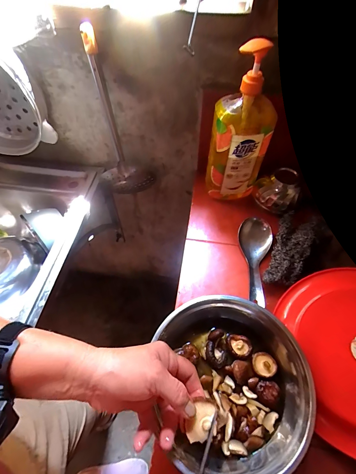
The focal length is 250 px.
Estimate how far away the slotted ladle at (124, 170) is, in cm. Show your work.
Endpoints: (80, 24), (148, 186)
Physical size ~ 40.0 cm
Size in pixels = sqrt((148 - 80)**2 + (186 - 24)**2) = 176 px
Depth = focal length * physical size / size in pixels = 250 * 40.0 / 176 = 56.8 cm
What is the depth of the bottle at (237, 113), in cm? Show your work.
Endpoints: (255, 38), (234, 199)
Physical size ~ 31.4 cm
Size in pixels = sqrt((255 - 234)**2 + (199 - 38)**2) = 162 px
Depth = focal length * physical size / size in pixels = 250 * 31.4 / 162 = 48.5 cm
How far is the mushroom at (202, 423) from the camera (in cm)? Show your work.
Endpoints: (207, 398), (191, 444)
Physical size ~ 5.3 cm
Size in pixels = sqrt((207 - 191)**2 + (444 - 398)**2) = 49 px
Depth = focal length * physical size / size in pixels = 250 * 5.3 / 49 = 27.0 cm
